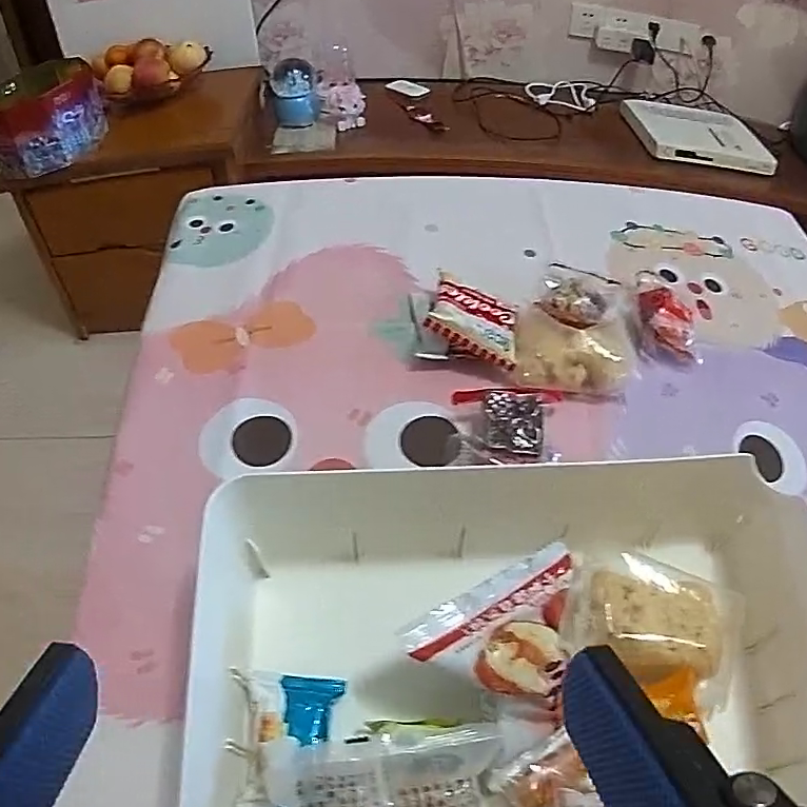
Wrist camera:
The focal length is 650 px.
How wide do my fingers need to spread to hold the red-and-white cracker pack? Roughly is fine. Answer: 61 mm
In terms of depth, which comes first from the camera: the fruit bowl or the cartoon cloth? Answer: the cartoon cloth
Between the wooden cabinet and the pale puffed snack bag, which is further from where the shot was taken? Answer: the wooden cabinet
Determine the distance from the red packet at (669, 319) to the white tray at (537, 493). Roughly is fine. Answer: 218 mm
